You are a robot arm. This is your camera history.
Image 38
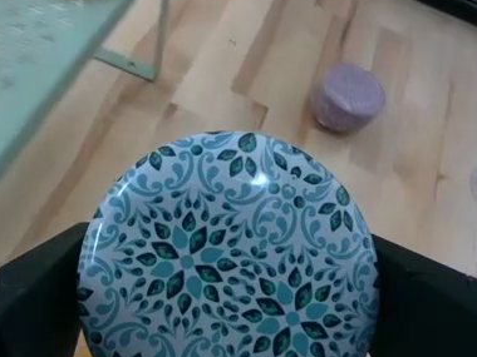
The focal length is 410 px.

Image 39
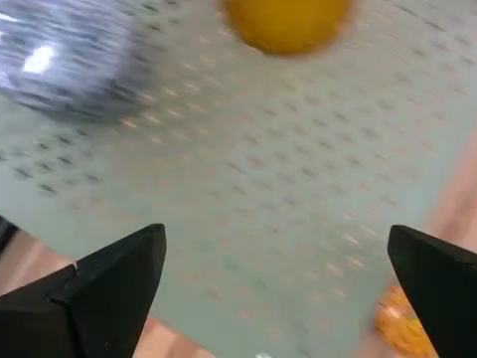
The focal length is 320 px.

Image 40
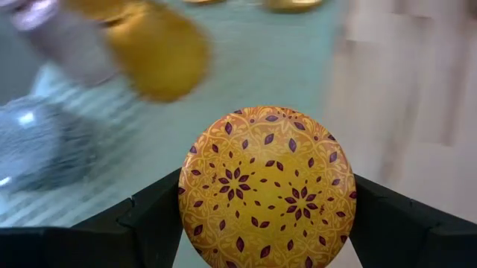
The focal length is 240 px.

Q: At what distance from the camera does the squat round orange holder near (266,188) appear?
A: Approx. 79 millimeters
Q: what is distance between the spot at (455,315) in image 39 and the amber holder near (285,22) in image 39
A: Approx. 132 millimeters
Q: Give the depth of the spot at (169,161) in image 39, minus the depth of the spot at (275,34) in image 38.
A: -302 millimeters
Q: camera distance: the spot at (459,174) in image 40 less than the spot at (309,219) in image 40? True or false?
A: False
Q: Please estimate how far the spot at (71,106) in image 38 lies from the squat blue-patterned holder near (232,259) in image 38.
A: Approx. 311 millimeters
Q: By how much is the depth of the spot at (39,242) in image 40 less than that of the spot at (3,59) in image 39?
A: 92 millimeters
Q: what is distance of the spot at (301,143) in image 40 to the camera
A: Approx. 82 millimeters
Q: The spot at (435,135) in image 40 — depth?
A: Approx. 267 millimeters
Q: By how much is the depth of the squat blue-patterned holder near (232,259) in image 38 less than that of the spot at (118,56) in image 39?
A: 50 millimeters
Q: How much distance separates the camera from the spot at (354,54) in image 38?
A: Approx. 481 millimeters
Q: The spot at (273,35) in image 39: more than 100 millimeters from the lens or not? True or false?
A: True
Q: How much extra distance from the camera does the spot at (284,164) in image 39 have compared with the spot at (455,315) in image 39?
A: Approx. 79 millimeters
